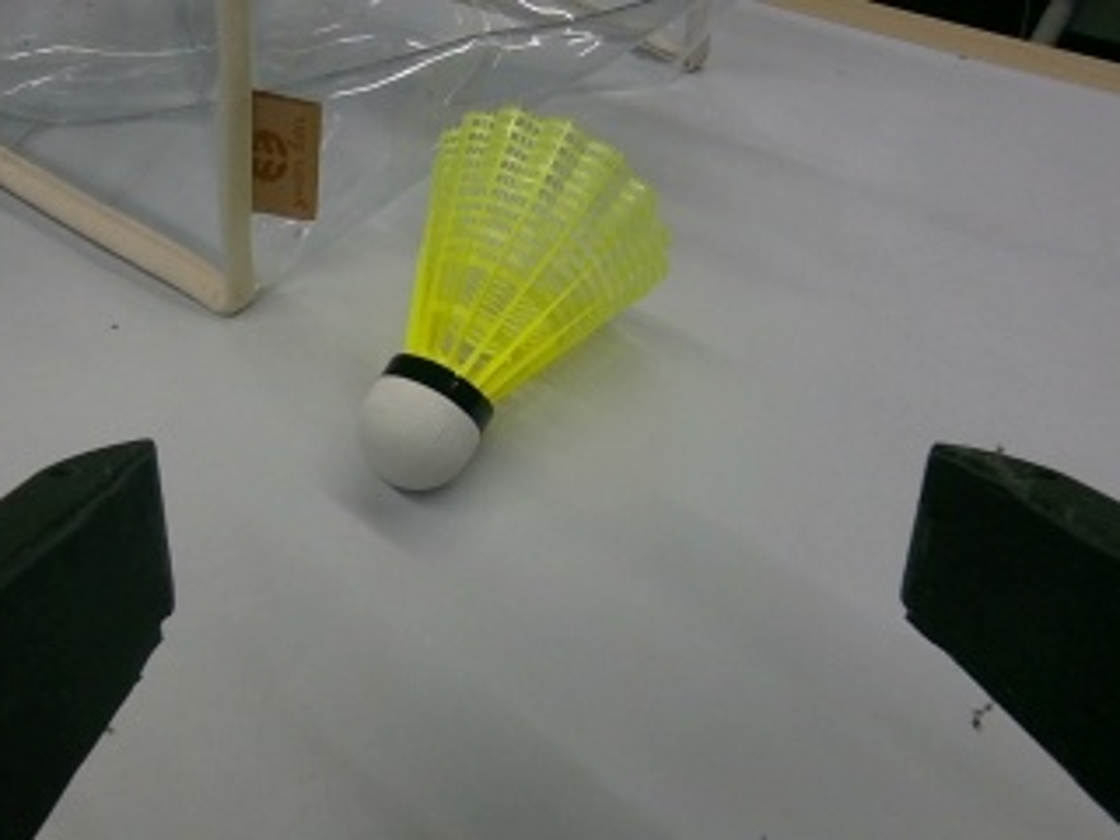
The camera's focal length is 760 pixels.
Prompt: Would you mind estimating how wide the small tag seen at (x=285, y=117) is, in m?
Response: about 0.016 meters

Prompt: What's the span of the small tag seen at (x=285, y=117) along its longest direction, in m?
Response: about 0.029 meters

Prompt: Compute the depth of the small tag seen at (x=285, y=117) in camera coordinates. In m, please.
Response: about 0.189 meters

